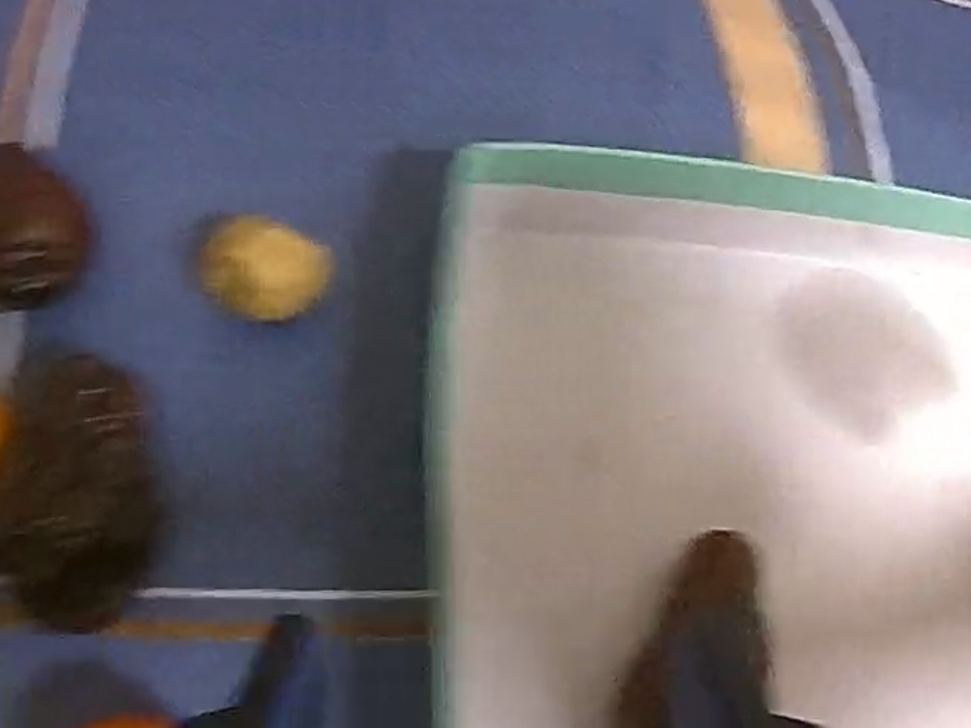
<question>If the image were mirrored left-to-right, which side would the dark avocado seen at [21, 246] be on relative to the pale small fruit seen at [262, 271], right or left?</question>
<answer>Right.</answer>
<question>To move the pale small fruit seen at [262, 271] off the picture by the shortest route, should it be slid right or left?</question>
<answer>Left.</answer>
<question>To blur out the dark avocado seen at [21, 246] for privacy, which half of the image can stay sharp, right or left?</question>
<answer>Right.</answer>
